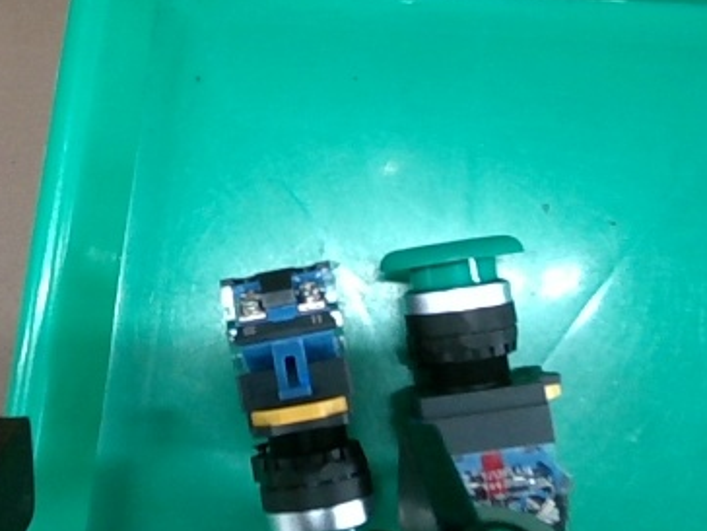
(1) How far is the green tray at (639, 88) beyond where the jaws currently end, along the gripper axis (m)? Roughly is fine. Just the number.
Solution: 0.08
(2) Where do I need to move, side to side and up and down, to be pointing at the green tray at (639, 88) (m)? Roughly is fine. Just the number. Use signs: + is left and up.
Solution: -0.13, 0.08
